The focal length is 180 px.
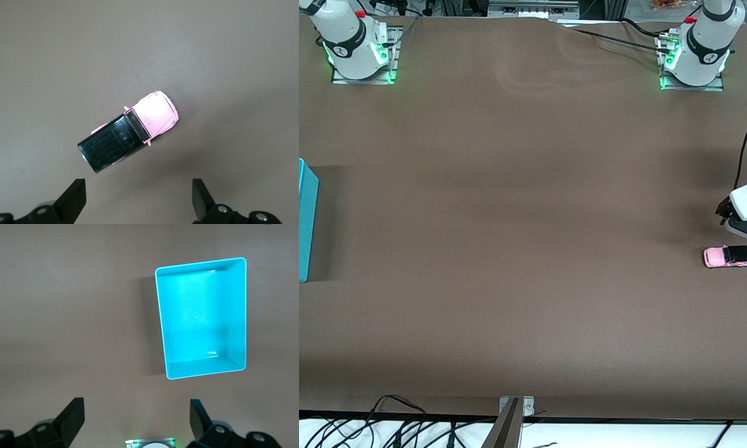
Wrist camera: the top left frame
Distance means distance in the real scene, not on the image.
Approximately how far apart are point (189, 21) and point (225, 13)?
0.045 m

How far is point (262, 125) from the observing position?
0.233 m

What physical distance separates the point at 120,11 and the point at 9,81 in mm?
197

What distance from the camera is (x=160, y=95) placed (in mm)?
226

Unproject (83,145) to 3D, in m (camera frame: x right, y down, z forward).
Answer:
(-0.080, 0.038, 0.214)

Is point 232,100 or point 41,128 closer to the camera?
point 232,100

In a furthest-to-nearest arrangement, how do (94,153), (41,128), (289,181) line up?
1. (41,128)
2. (289,181)
3. (94,153)

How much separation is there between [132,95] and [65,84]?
10.1 centimetres

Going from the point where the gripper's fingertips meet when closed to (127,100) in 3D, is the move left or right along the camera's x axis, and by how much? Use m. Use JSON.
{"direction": "left", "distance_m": 0.023}

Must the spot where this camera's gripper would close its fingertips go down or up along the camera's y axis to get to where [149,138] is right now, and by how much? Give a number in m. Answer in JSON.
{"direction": "up", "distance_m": 0.033}

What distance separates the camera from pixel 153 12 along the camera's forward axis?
23.7 cm

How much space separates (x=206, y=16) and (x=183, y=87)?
3.75 inches

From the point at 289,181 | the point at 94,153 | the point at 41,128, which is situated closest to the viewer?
the point at 94,153

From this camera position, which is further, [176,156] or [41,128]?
[41,128]

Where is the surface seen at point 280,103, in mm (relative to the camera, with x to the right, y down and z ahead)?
(165, -13, 228)

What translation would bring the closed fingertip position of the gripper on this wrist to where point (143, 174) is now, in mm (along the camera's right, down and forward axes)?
(-1, 24, 95)

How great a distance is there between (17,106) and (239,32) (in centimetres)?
33.3

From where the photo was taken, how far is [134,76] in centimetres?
24.9

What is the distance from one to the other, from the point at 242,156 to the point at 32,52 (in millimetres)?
331

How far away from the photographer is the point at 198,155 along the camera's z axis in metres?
0.247

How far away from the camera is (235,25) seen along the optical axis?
22.7 cm

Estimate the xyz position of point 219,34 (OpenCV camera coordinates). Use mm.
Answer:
(88, -101, 230)

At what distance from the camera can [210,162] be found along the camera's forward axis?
246mm

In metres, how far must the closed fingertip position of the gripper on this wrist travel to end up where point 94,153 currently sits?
0.076

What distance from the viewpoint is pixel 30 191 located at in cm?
28.4

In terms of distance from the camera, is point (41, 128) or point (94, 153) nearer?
point (94, 153)

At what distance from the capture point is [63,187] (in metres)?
0.277
